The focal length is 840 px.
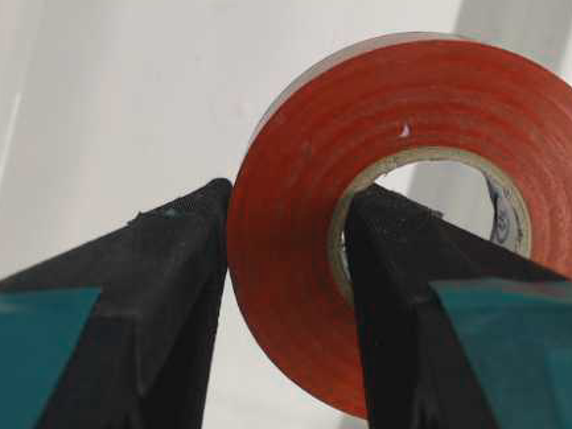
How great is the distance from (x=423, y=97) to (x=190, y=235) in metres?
0.046

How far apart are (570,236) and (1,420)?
0.102 meters

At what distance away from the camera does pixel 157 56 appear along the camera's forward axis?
33.0 cm

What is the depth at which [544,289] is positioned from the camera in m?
0.098

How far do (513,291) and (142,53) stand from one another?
0.850 ft

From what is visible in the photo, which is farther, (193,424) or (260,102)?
(260,102)

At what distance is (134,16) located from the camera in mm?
328

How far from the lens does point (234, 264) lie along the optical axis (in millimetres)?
150

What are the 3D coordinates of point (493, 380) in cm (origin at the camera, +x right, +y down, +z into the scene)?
(2.0, 1.6, 8.0)

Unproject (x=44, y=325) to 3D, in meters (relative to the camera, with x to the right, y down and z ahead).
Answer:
(-0.026, 0.012, 0.091)

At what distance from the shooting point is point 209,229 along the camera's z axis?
13.3 centimetres

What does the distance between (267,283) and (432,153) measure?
0.037m

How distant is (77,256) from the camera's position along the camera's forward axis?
113 mm

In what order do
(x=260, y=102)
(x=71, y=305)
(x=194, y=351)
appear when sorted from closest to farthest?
(x=71, y=305)
(x=194, y=351)
(x=260, y=102)

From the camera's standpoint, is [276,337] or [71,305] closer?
[71,305]

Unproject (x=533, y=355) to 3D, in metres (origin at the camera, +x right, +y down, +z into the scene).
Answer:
(0.025, 0.014, 0.084)

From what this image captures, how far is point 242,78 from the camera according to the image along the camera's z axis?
33.2 centimetres

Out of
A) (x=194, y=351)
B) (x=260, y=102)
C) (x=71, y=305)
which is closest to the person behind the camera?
(x=71, y=305)

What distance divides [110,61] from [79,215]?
0.063 meters

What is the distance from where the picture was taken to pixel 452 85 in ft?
0.454

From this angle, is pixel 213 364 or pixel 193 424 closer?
pixel 193 424

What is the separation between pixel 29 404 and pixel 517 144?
94 mm

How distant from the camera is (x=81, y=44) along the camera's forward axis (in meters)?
0.329
